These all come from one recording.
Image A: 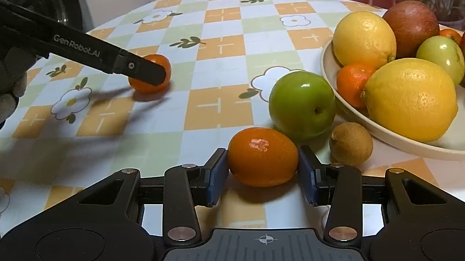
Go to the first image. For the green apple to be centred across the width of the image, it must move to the left.
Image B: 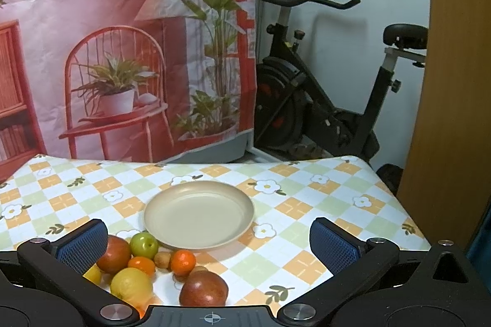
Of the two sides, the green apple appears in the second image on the left.
